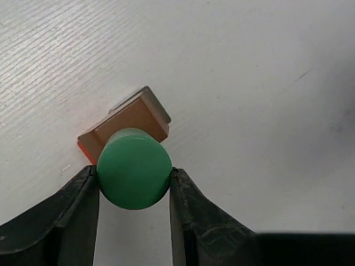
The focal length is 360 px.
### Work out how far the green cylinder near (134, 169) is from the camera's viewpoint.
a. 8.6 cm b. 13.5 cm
b

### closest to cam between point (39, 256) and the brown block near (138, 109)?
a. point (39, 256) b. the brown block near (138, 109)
a

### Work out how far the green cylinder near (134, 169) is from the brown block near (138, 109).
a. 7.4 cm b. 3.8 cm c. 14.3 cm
a

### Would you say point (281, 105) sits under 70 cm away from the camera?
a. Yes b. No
a

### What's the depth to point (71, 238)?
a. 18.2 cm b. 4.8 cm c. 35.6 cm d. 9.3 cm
d

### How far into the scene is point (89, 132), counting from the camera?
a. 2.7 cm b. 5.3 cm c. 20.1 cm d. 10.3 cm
c

